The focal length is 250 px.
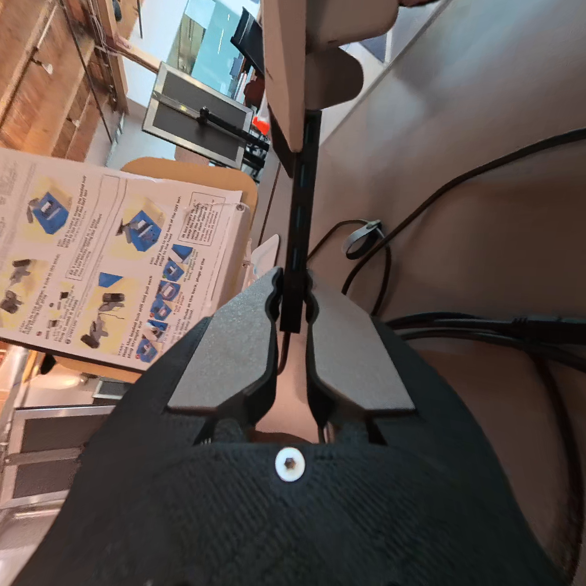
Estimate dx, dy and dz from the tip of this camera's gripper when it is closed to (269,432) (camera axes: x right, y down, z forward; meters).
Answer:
(-0.027, 0.182, 0.142)

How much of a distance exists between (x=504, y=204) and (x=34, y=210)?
580 mm

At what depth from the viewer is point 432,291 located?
16.0 centimetres

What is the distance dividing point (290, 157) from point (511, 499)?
0.160m

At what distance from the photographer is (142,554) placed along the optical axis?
3.9cm

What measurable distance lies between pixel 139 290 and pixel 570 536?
0.422m

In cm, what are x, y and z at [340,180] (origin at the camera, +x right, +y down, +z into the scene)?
(5.9, -14.0, 30.6)

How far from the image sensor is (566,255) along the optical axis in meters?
0.109

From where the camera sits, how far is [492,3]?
17.8 centimetres

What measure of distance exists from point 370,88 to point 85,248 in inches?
17.75

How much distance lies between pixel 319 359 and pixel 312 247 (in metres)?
0.258

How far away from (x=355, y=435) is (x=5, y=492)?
38.30 inches

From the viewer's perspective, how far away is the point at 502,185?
140mm

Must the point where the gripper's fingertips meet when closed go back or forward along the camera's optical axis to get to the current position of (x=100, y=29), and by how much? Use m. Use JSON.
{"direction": "forward", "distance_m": 3.994}

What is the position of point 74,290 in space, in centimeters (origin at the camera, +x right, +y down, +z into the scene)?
(-31.5, -0.3, 35.5)

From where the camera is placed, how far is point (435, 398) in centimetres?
6.7

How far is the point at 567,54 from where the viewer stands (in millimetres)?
129

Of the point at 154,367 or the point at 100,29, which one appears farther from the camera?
the point at 100,29

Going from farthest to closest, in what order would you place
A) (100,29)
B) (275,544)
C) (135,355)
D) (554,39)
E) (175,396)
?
(100,29)
(135,355)
(554,39)
(175,396)
(275,544)

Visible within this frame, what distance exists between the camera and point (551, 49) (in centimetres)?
13.6

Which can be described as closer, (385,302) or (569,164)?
(569,164)

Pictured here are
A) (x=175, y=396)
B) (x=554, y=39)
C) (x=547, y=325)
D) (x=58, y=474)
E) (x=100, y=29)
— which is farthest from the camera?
(x=100, y=29)

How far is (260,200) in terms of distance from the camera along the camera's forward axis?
664 mm

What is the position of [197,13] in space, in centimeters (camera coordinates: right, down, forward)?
(-193.7, -568.0, 499.2)

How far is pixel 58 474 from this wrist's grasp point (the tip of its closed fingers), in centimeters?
89.1

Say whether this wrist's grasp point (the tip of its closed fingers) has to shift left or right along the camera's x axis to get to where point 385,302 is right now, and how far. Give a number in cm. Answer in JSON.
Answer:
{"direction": "right", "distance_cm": 7.3}

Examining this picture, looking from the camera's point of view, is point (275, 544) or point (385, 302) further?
point (385, 302)
